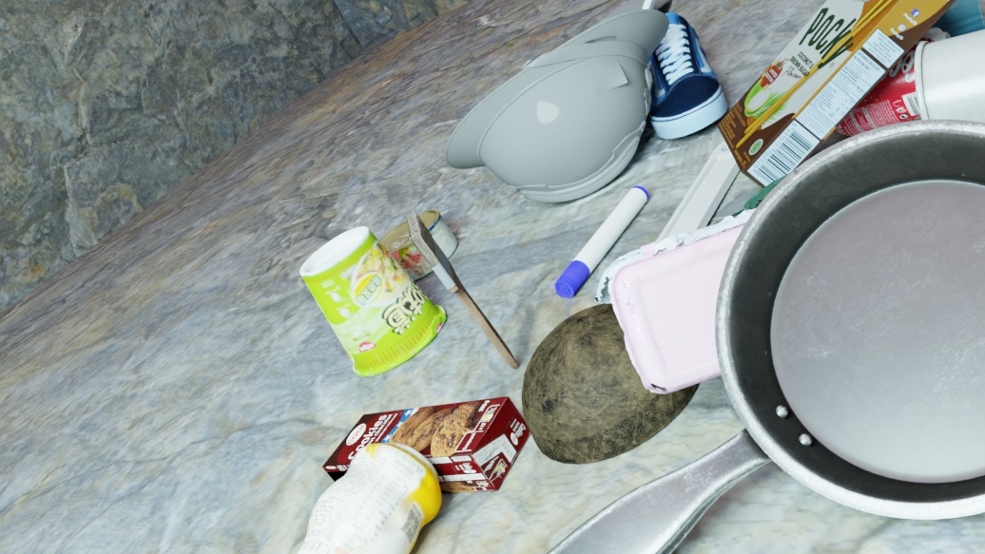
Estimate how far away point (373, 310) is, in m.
0.73
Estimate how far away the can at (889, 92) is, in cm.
69.2
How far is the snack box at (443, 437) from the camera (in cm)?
58.9
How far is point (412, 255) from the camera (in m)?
0.92
